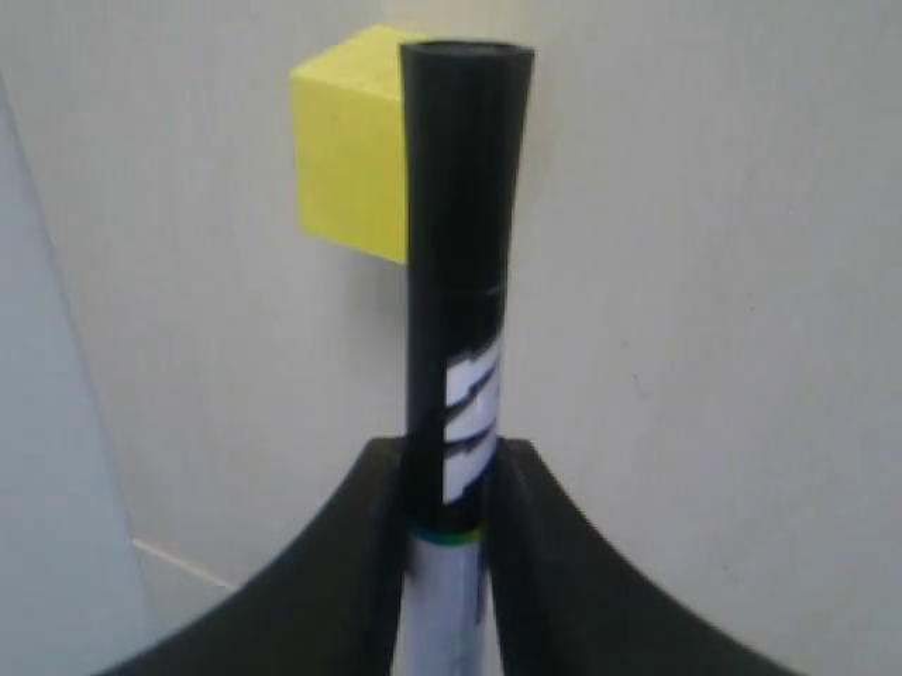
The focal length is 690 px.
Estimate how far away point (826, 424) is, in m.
0.282
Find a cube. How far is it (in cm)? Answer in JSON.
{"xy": [350, 157], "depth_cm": 22.5}
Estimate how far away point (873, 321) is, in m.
0.250
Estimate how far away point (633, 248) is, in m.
0.270
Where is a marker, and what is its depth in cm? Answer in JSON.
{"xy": [458, 282], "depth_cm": 8.6}
